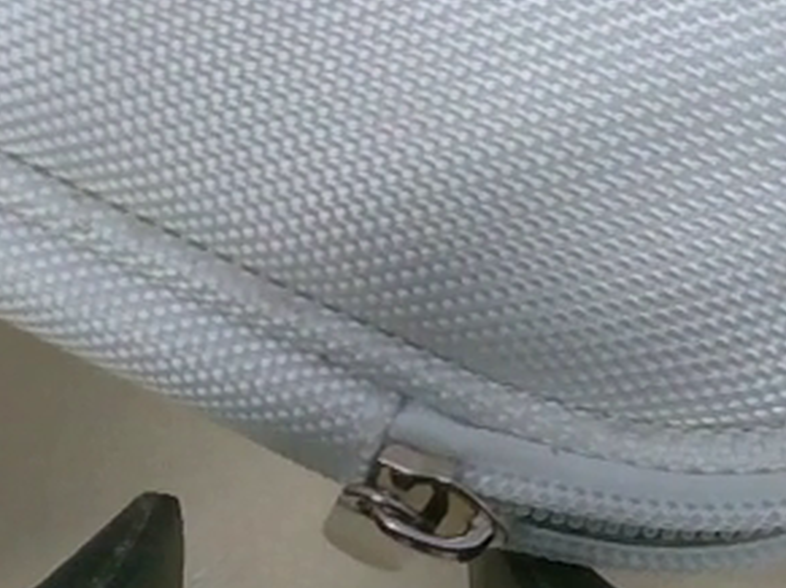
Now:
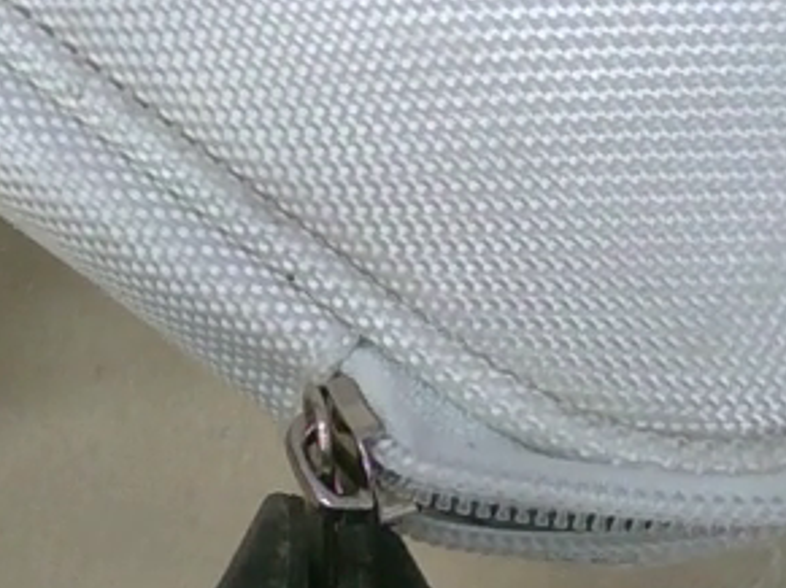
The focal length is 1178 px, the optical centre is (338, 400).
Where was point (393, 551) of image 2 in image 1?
on the gripper
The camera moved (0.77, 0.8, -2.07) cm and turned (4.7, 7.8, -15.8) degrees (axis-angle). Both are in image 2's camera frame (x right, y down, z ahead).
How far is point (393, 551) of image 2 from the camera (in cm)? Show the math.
In image 1: it moves with the camera, so can't triangulate
Estimated depth ≈ 12.0 cm
